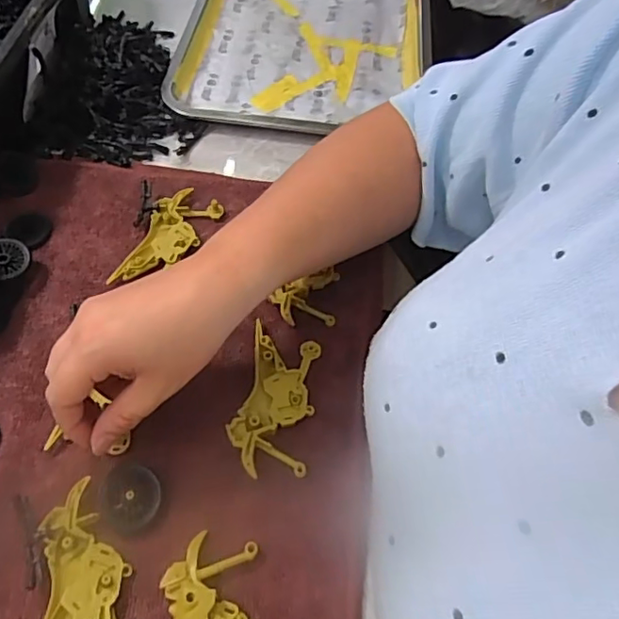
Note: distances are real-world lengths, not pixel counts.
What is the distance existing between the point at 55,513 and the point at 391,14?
0.623m

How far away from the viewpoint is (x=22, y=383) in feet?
1.194

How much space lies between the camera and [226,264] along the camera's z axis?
1.002 feet

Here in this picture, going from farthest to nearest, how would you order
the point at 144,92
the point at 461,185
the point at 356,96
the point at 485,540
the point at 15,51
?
the point at 356,96 → the point at 144,92 → the point at 15,51 → the point at 461,185 → the point at 485,540

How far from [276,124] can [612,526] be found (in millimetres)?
418

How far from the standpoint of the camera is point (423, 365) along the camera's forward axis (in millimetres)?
289

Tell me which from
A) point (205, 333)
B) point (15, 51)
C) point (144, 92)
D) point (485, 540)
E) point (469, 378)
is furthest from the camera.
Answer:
point (144, 92)

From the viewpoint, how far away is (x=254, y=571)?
327 millimetres

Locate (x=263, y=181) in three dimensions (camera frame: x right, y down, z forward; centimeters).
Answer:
(-4.5, -11.8, 49.7)

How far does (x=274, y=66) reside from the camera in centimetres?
58.2

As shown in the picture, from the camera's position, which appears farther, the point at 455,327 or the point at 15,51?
the point at 15,51

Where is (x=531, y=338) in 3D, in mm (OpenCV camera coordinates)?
(88, 10, 245)

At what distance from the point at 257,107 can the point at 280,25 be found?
142 millimetres

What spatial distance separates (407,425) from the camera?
0.284 meters

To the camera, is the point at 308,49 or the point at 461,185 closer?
the point at 461,185

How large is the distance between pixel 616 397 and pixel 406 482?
10.0cm

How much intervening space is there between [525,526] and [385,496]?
74 millimetres

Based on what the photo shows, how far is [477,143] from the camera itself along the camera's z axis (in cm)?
33.9

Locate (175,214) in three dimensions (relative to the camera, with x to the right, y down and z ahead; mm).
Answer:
(-113, -80, 450)

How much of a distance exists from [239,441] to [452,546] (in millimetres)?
150

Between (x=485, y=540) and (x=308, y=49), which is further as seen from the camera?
(x=308, y=49)

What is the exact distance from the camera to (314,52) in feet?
1.971

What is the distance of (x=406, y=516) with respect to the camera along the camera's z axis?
0.267 m
